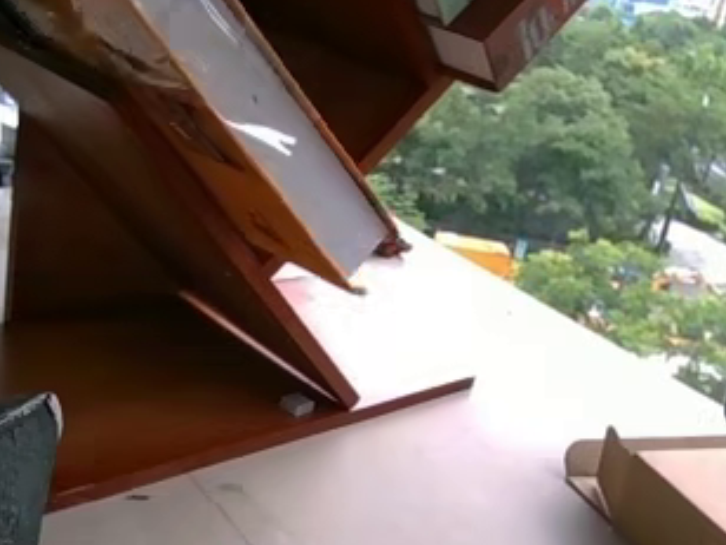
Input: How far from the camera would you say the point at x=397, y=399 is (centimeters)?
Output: Somewhere near 54.0 cm.
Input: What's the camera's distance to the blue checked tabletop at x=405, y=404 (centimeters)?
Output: I can't spot any blue checked tabletop.
